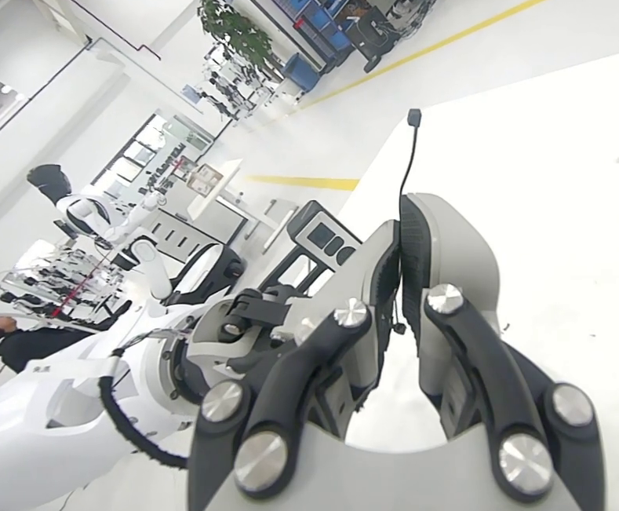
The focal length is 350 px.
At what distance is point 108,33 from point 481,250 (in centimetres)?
721.8

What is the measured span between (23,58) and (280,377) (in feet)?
25.662

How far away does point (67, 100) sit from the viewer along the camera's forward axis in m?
6.074

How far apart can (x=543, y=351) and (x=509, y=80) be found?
187.1cm

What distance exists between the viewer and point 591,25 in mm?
1284

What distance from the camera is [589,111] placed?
1.088 ft

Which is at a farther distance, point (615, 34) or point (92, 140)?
point (92, 140)

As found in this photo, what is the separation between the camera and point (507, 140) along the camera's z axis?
424mm

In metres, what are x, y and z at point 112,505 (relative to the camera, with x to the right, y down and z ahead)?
(-1.134, 1.516, 2.761)

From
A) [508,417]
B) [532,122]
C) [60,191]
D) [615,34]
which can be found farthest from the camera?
[60,191]

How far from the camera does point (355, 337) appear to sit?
0.272 feet

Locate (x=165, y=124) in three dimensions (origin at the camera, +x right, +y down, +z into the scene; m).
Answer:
(-2.156, -2.114, 6.050)

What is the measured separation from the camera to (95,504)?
298.7 centimetres

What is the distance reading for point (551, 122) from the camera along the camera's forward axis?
0.372 m

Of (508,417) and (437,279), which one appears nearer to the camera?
(508,417)

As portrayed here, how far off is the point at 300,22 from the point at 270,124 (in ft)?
5.177

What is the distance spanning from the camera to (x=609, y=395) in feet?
0.715

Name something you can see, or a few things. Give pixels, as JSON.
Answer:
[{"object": "zip tie", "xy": [414, 118]}]
